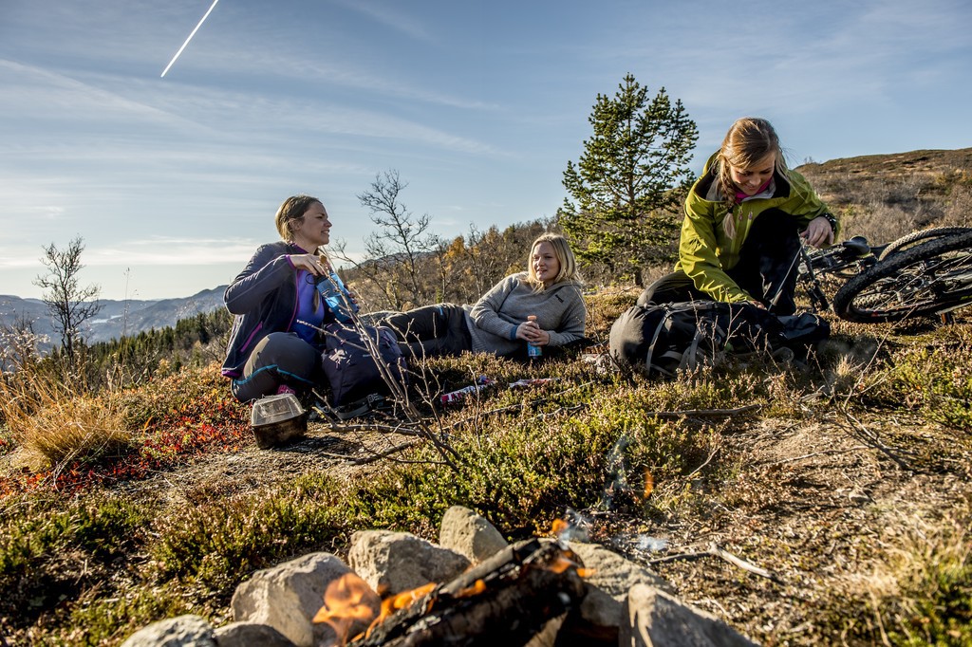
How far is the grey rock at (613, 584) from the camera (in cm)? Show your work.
Opposite edges: (571, 542), (670, 591)
Real span ≈ 35.5 cm
Apparent span = √((670 − 571)² + (591 − 542)²) = 110 px
Focal length ≈ 480 px
Depth = focal length × real span ÷ apparent span = 480 × 35.5 ÷ 110 = 154.9 cm
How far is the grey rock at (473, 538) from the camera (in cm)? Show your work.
Opposite edges: (444, 513), (506, 546)
Real span ≈ 26.9 cm
Apparent span = √((506 − 444)² + (546 − 513)²) = 70 px
Depth = focal length × real span ÷ apparent span = 480 × 26.9 ÷ 70 = 184.5 cm
